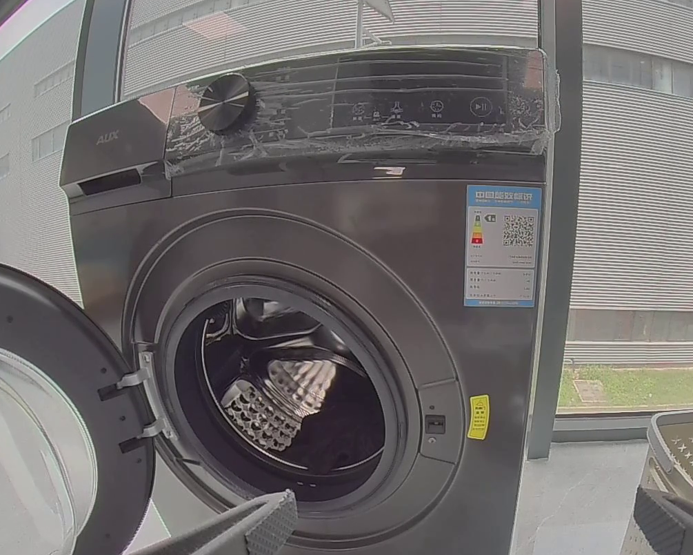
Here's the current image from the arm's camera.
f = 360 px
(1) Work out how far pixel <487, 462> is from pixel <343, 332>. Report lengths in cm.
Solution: 21.3
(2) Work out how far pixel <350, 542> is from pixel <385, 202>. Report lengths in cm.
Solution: 44.5
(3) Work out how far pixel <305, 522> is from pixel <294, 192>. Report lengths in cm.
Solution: 42.2
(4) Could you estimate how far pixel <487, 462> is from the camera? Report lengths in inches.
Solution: 13.4
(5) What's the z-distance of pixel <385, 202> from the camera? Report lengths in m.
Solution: 0.319
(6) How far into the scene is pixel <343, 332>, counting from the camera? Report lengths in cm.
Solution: 36.2
